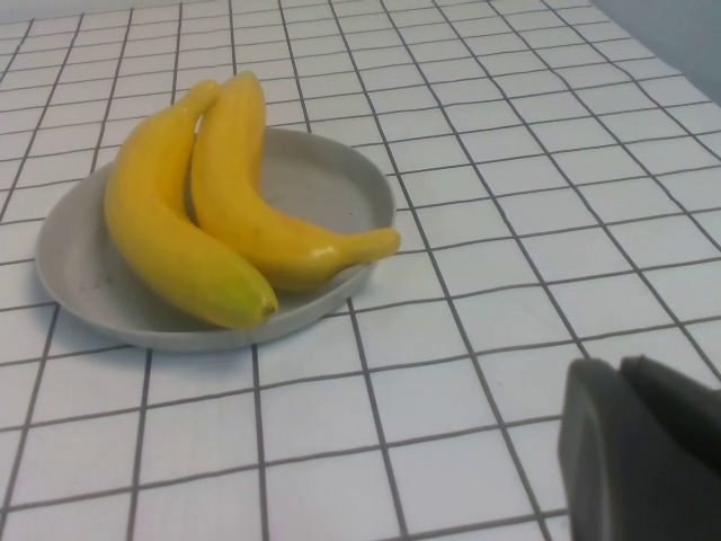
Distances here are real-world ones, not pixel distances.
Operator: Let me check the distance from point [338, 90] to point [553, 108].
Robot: 15.9 cm
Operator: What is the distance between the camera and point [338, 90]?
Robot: 52.1 cm
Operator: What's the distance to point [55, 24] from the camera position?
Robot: 66.5 cm
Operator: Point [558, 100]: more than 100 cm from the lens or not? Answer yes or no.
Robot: no
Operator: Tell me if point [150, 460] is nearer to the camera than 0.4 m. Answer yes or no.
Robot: yes
